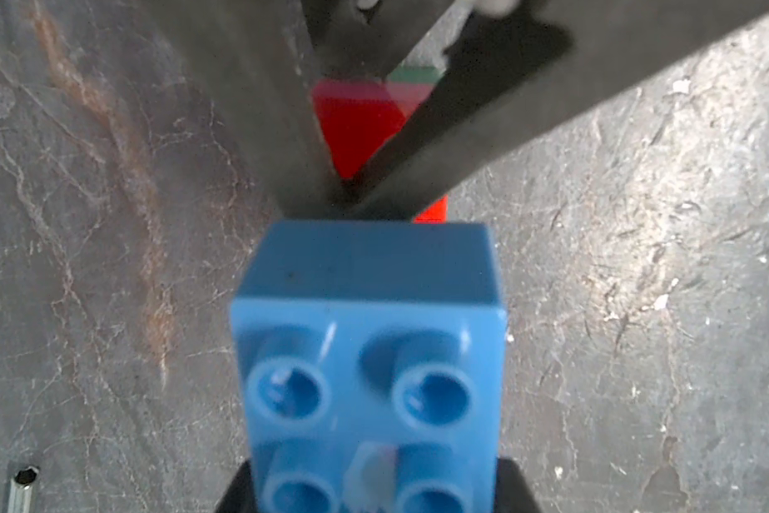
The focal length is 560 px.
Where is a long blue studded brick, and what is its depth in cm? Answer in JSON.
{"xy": [367, 306], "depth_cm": 6.4}
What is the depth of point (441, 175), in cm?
8.2
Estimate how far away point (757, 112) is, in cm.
15.4
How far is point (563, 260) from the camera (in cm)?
17.3
